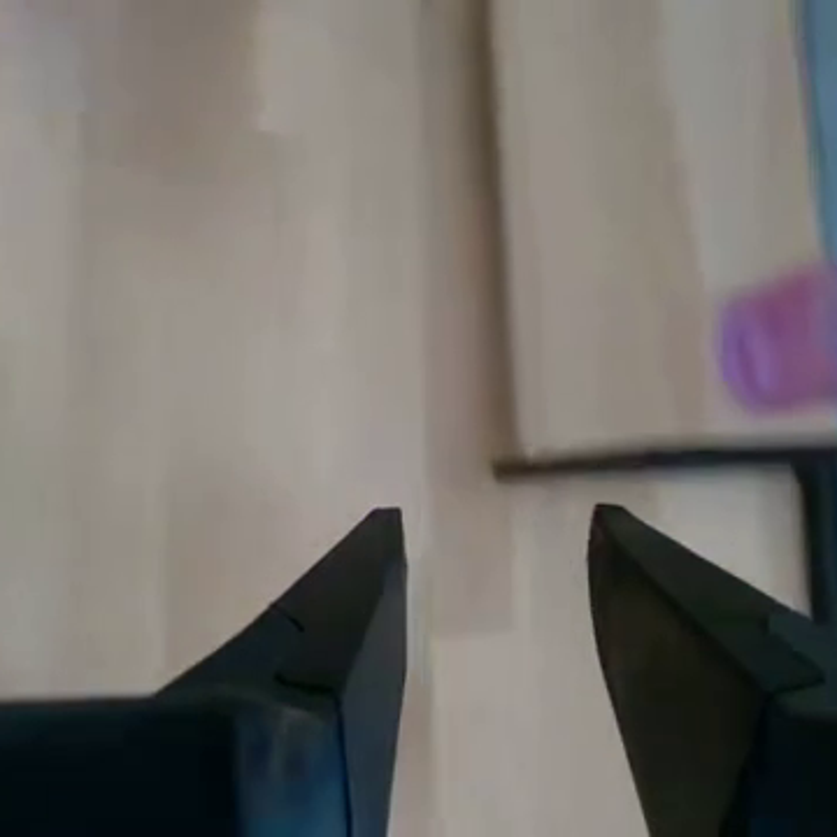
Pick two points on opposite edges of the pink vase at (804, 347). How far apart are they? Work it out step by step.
True size ~ 7.3 cm
Opposite edges: (793, 272), (812, 403)
Apparent size = sqrt((812 - 793)**2 + (403 - 272)**2) = 132 px
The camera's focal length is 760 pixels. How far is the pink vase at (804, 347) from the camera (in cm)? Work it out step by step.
Distance from the camera = focal length * true size / apparent size = 760 * 7.3 / 132 = 42.0 cm
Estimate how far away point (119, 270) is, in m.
0.397
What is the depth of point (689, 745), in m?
0.076
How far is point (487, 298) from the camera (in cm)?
43.9
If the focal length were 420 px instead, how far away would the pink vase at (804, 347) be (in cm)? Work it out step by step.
Distance from the camera = focal length * true size / apparent size = 420 * 7.3 / 132 = 23.2 cm
